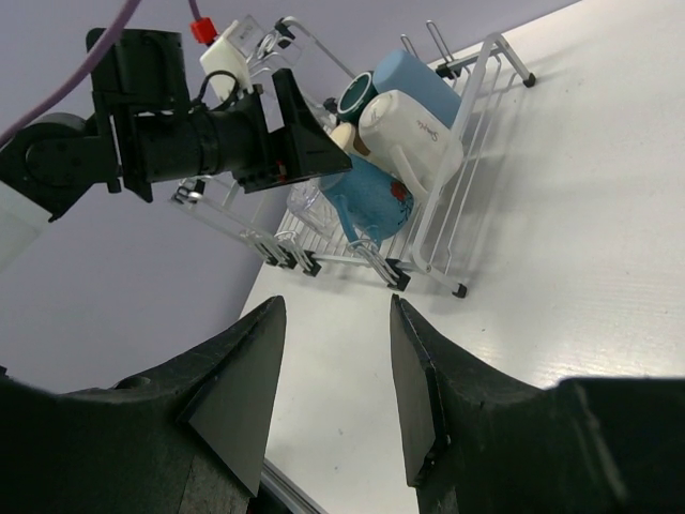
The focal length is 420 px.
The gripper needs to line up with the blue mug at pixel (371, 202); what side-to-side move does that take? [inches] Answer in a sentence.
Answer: With respect to the gripper tips, the lateral displacement of the blue mug at pixel (371, 202) is 1.1 inches to the right.
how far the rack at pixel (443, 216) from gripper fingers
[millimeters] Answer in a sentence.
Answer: The rack at pixel (443, 216) sits 425 millimeters from the gripper's fingertips.
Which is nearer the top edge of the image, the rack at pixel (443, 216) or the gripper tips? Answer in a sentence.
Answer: The rack at pixel (443, 216) is closer to the top edge than the gripper tips.
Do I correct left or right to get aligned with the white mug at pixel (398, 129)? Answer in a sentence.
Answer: The side of the gripper that the white mug at pixel (398, 129) is on is the right.
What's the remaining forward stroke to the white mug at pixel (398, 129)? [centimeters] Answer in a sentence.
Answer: Projected onto the approach axis, the distance from the fingertips to the white mug at pixel (398, 129) comes to 31.2 centimeters.
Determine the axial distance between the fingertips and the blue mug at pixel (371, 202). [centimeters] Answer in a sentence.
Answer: Depth-wise, along the approach, the blue mug at pixel (371, 202) lies in front of the fingers by 28.6 centimeters.
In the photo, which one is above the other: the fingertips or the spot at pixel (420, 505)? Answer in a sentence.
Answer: The fingertips appear above the spot at pixel (420, 505) in the photo.
